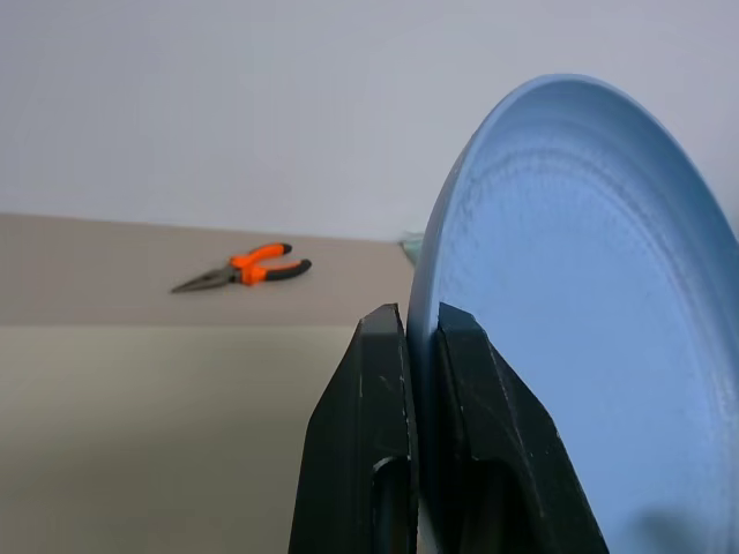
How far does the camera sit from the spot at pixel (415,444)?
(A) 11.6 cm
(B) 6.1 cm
B
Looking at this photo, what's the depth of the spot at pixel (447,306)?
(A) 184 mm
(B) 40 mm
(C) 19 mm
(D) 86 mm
D
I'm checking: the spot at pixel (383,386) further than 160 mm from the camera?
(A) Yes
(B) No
B
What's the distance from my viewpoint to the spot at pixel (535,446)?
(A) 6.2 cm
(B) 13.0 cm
A
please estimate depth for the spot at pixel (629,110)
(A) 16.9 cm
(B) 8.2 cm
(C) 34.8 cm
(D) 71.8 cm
A
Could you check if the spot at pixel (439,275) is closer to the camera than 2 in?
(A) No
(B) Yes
A
